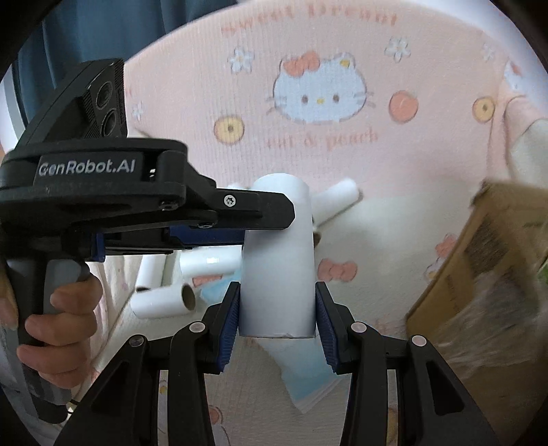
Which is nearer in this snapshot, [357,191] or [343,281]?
[343,281]

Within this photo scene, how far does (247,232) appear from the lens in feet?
0.402

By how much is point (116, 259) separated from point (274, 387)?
332 mm

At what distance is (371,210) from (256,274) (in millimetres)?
290

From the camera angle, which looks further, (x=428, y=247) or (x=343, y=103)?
(x=343, y=103)

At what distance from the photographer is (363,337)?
68 millimetres

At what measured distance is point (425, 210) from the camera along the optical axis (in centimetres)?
30.2

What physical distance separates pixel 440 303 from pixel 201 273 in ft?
0.976

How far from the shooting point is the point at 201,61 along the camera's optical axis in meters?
0.307

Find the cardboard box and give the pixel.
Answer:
(480,268)

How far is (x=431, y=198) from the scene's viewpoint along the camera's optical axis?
1.032 ft

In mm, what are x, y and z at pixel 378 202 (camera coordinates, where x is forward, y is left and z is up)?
(341, -186, 51)

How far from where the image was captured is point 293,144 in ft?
1.253

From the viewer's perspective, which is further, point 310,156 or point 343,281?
point 310,156

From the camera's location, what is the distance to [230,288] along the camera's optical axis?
0.113m

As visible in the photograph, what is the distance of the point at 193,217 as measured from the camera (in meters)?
0.077

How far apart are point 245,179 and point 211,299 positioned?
264 mm

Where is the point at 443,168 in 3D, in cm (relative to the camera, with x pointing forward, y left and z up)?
(31.4, -34.6, 12.8)
